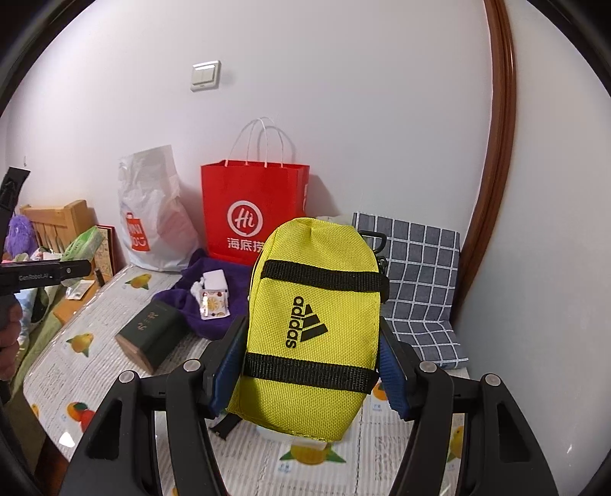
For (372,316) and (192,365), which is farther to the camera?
(372,316)

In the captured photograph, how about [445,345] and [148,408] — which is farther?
[445,345]

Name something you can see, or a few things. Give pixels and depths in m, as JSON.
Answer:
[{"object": "yellow fabric pouch", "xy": [313, 324], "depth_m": 0.097}]

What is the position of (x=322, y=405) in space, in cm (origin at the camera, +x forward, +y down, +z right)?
(8.2, 5.9, 0.5)

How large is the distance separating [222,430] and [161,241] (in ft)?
1.407

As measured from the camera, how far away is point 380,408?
309mm

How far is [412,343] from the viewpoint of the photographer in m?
0.409

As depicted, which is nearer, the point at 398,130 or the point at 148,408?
the point at 148,408

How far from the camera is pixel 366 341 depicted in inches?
3.75

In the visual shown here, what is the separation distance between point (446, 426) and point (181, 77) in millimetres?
812

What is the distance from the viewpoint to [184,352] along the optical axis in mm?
360

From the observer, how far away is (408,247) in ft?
1.516

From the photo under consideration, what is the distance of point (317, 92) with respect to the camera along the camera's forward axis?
46.6cm

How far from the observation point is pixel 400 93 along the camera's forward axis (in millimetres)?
442

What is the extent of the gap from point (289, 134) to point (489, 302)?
2.237ft

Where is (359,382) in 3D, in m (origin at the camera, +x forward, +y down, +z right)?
(0.087, 0.051, 0.021)

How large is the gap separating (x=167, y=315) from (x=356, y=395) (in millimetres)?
385

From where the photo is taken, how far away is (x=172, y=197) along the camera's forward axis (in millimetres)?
479
